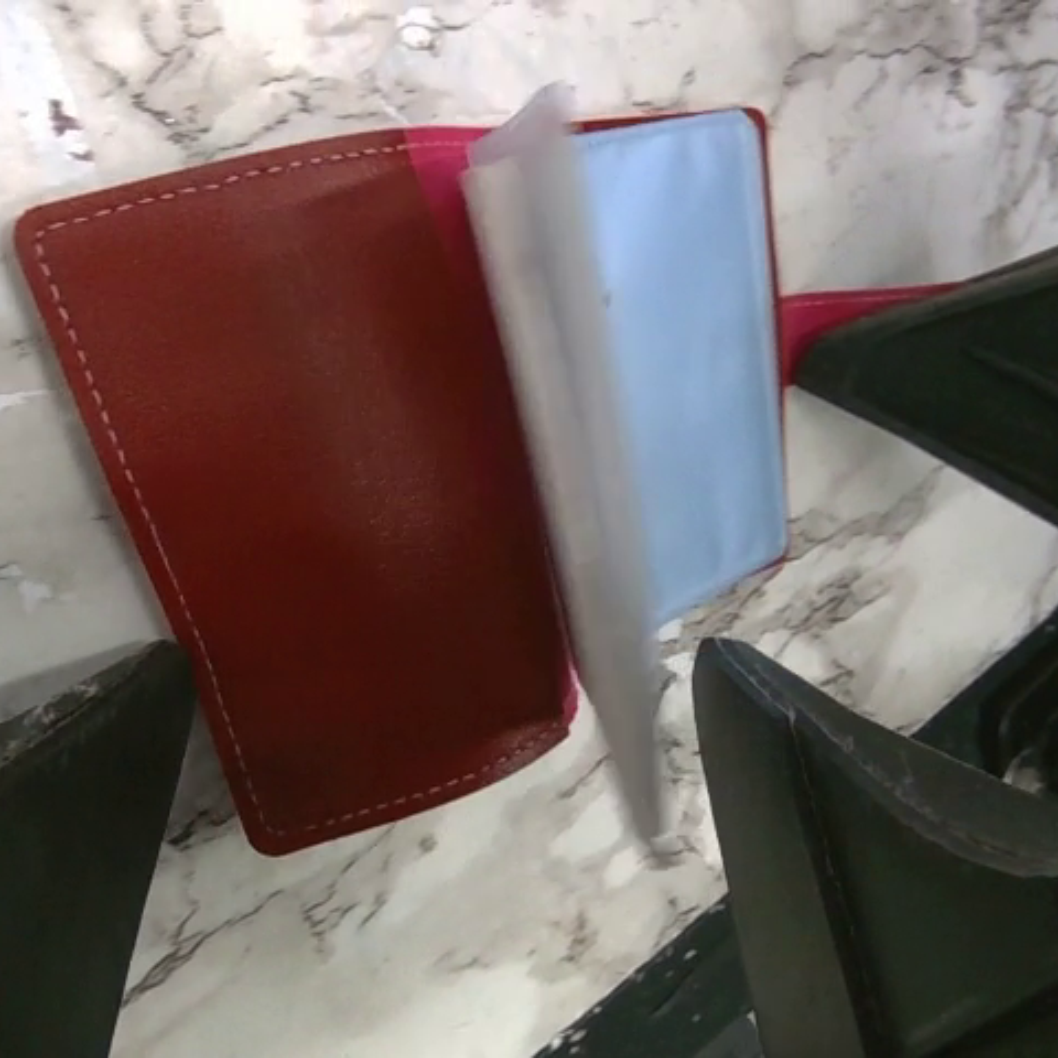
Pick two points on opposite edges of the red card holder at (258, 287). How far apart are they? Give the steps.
Real span: about 11.4 cm
Edges: (235, 160), (397, 817)
Apparent span = sqrt((397 - 235)^2 + (817 - 160)^2) = 677 px
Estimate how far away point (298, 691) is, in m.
0.160
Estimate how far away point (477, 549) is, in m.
0.170
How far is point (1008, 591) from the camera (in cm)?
32.2
